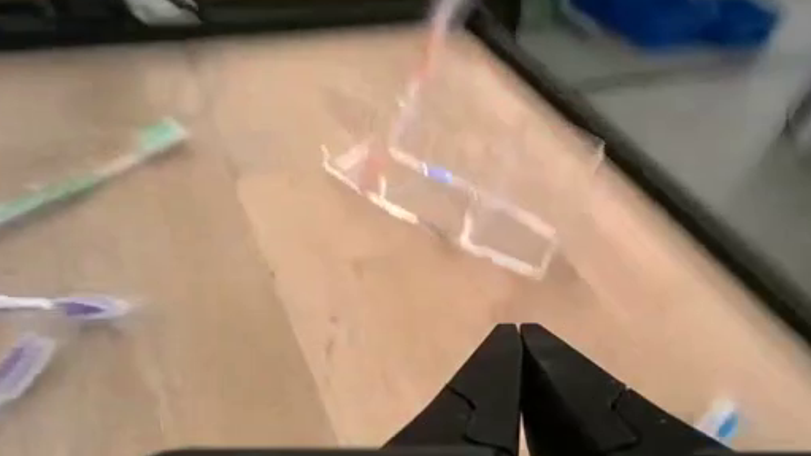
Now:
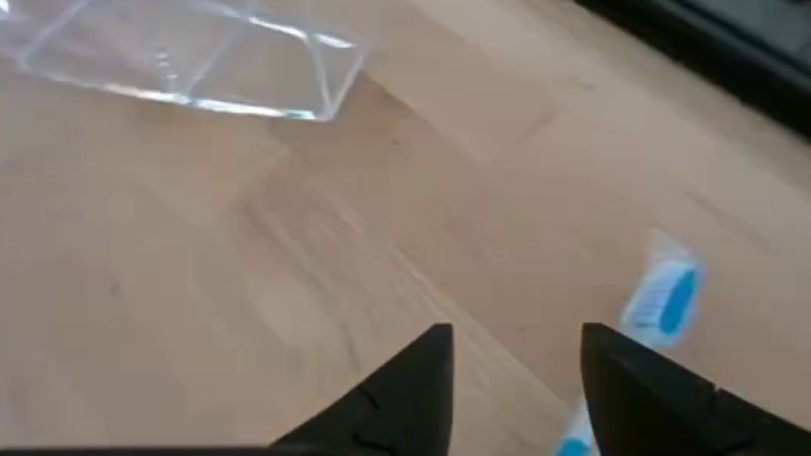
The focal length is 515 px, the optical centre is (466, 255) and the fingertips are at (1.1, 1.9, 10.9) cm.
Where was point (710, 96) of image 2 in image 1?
[763, 318]
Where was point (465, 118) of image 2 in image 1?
[617, 296]
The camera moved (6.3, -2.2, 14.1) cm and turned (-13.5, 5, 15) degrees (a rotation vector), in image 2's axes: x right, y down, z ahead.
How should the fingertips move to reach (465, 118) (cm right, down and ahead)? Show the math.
In image 1: (617, 296)
Lens distortion: small
Without the rotation = (617, 296) rotated by (13.5, -5, -15) degrees = (561, 141)
Disparity in x = 561 - 465 = 96 px
Pixels from centre = 561 - 466 = 95 px
Depth = (focal length * move right - pixels from centre * move ahead) / disparity = (515 * 6.3 - 95 * 14.1) / 96 = (3244.5 - 1339.5) / 96 = 1905 / 96 = 19.8 cm
Right of the camera = (x - centre x) * depth / focal length = (465 - 466) * 19.8 / 515 = 0.0 cm
Down from the camera = (y - centre y) * depth / focal length = (118 - 255) * 19.8 / 515 = -5.3 cm
Offset = (right, down, depth) - fingertips = (0.0, -5.3, 19.8) - (1.1, 1.9, 10.9) = (-1.1, -7.2, 8.9) cm
Would closing now pinch that exact spot? no
